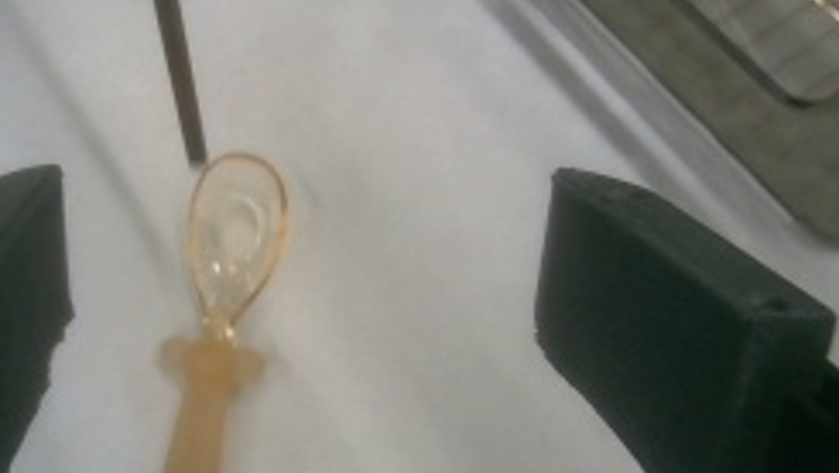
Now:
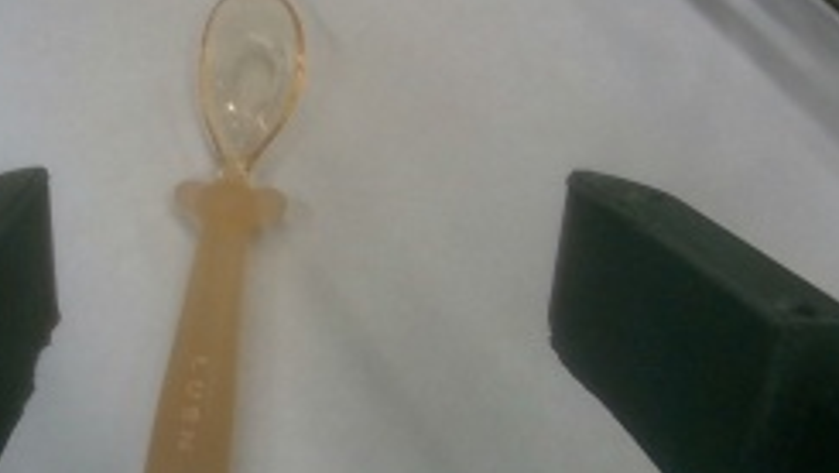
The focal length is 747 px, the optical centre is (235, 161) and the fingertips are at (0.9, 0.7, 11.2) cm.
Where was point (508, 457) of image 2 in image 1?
out of view
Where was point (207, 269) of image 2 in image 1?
[189, 427]
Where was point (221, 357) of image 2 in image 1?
out of view
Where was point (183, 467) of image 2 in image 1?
out of view
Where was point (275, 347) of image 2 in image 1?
out of view
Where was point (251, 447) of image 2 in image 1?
out of view
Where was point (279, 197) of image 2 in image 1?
[259, 356]
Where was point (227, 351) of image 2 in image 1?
out of view
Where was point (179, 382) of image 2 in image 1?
out of view
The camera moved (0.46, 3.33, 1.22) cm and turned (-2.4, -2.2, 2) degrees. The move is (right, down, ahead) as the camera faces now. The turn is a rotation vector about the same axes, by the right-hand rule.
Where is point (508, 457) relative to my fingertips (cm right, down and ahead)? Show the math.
Same point in image 1: out of view, so can't triangulate
Estimated depth ≈ 16.4 cm
Right of the camera = (x − centre x) × depth / focal length = (508 − 235) × 16.4 / 747 = 6.0 cm
Down from the camera = (y − centre y) × depth / focal length = (457 − 161) × 16.4 / 747 = 6.5 cm
Offset = (right, down, depth) − fingertips = (6.0, 6.5, 16.4) − (0.9, 0.7, 11.2) = (5.1, 5.8, 5.2) cm
Is that point where the fingertips would close? no
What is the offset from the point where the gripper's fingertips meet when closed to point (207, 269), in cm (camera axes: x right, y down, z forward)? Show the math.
Same point in image 1: (189, 427)
Lens distortion: small
With the camera's turn undone = (189, 427) rotated by (2.4, 2.2, -2) degrees = (227, 393)
Disparity in y = 393 − 269 = 124 px
Pixels from centre = 393 − 161 = 232 px
Depth = (focal length × move down − pixels from centre × move ahead) / disparity = (747 × 3.33 − 232 × 1.22) / 124 = (2487.51 − 283.04) / 124 = 2204.47 / 124 = 17.8 cm
Right of the camera = (x − centre x) × depth / focal length = (207 − 235) × 17.8 / 747 = -0.7 cm
Down from the camera = (y − centre y) × depth / focal length = (269 − 161) × 17.8 / 747 = 2.6 cm
Offset = (right, down, depth) − fingertips = (-0.7, 2.6, 17.8) − (0.9, 0.7, 11.2) = (-1.6, 1.9, 6.6) cm
Is that point where the fingertips would close? no
